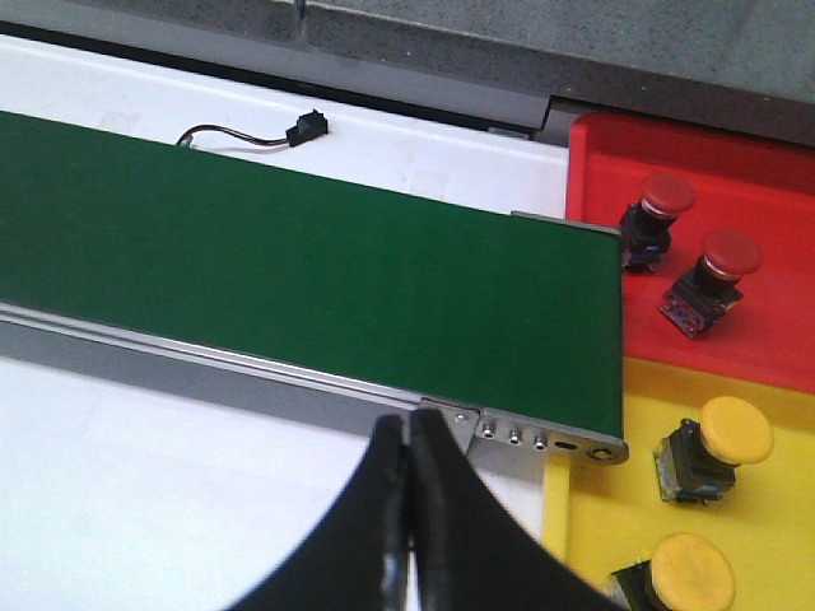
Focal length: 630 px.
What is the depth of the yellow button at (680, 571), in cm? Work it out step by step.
Real size ≈ 3.7 cm
Edge pixels: (651, 571), (731, 571)
Apparent size = 731 - 651 = 80 px
Distance from the camera = focal length · real size / apparent size = 630 · 3.7 / 80 = 29.1 cm
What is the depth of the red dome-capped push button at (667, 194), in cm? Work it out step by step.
Real size ≈ 3.7 cm
Edge pixels: (642, 194), (695, 194)
Apparent size = 695 - 642 = 53 px
Distance from the camera = focal length · real size / apparent size = 630 · 3.7 / 53 = 44.0 cm
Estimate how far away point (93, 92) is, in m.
0.576
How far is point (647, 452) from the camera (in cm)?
40.4
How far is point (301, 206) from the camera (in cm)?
41.5
